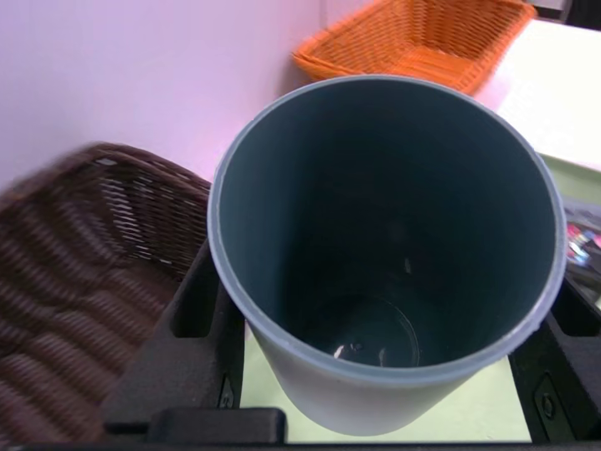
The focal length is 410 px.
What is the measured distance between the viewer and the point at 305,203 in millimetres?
125

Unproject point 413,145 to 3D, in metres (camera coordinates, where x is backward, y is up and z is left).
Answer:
(-0.109, 0.022, -0.031)

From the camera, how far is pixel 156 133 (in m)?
0.363

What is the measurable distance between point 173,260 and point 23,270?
0.100m

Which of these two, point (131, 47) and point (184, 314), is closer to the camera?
point (184, 314)

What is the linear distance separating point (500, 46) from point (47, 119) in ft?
1.441

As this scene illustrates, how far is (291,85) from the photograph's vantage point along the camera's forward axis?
480 millimetres

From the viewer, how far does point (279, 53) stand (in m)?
0.440

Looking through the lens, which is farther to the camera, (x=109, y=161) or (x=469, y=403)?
(x=109, y=161)

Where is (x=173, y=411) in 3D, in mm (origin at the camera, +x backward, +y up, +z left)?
(-65, -29, 20)

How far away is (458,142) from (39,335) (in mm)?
341

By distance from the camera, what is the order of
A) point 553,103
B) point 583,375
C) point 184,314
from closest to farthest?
1. point 583,375
2. point 184,314
3. point 553,103

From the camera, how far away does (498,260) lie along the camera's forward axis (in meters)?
0.099

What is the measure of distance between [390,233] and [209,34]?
304 millimetres

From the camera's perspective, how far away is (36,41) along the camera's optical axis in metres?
0.266

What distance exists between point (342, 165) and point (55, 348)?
29.4cm

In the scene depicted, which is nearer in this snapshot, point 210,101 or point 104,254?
point 104,254

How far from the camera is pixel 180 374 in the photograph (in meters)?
0.074

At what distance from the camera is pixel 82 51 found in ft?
0.947

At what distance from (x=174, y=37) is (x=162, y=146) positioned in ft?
0.303

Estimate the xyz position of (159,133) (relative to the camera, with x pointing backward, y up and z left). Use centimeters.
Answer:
(-36.5, 8.1, 12.3)

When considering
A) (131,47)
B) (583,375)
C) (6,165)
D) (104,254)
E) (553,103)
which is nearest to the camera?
(583,375)

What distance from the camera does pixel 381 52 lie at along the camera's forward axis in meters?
0.551
